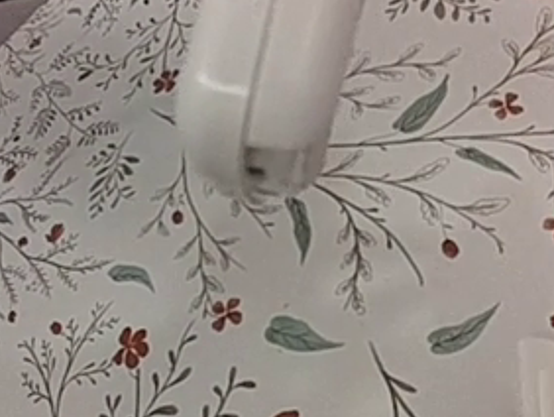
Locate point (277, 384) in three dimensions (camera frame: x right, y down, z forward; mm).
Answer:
(0, 63, 234)

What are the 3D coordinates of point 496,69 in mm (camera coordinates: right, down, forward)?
(93, -60, 273)

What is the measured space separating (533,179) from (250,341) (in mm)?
122

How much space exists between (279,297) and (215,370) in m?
0.037

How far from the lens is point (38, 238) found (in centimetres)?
34.5

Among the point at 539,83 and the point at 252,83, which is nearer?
the point at 252,83

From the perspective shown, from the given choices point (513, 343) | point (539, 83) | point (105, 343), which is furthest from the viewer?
point (105, 343)

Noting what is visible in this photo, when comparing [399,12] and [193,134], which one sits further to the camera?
[399,12]

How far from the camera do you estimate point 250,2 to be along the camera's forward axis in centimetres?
5.6

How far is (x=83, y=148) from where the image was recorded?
0.373 metres

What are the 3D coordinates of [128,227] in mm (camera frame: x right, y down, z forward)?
(-71, 8, 317)

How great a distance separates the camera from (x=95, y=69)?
0.420m

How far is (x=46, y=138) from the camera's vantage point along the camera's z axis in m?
0.398

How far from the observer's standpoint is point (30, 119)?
422 mm

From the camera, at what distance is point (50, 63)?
458 mm

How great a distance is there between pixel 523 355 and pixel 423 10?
18.4cm

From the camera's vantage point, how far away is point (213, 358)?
0.829 ft

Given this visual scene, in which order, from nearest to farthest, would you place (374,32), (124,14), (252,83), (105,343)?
1. (252,83)
2. (105,343)
3. (374,32)
4. (124,14)

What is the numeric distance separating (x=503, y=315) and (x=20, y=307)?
0.233m

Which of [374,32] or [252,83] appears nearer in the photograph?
[252,83]

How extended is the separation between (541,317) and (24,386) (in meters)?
0.225

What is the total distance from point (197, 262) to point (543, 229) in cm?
14.2

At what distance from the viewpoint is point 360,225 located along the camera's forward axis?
25.8 cm
